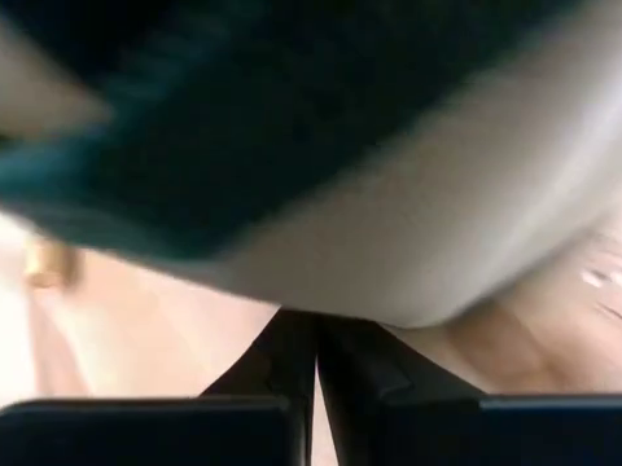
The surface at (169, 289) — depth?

~0.165 m

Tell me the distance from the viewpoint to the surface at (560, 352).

~0.096 m

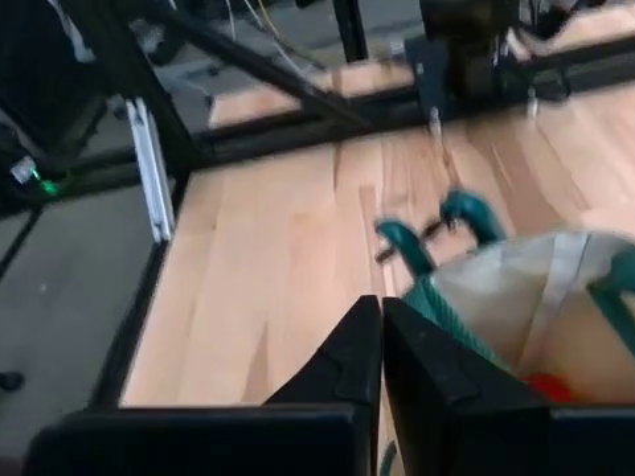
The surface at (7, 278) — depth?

~1.976 m

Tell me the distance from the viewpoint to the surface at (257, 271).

~0.417 m

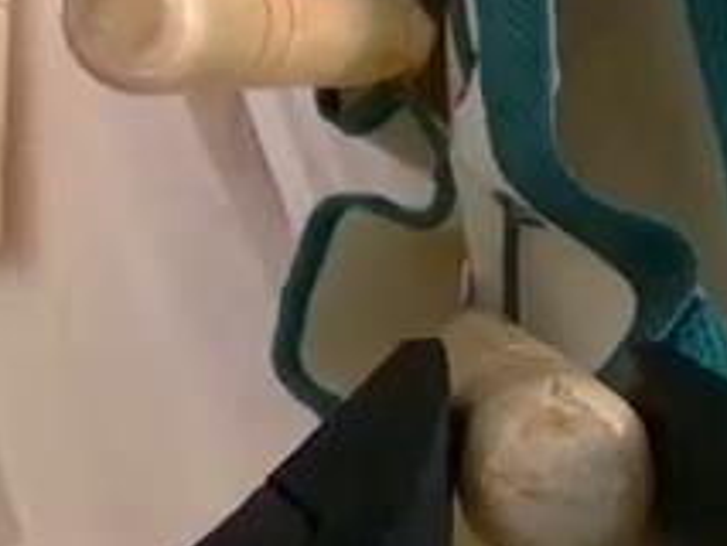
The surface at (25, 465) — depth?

~0.299 m

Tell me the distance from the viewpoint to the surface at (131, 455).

~0.294 m

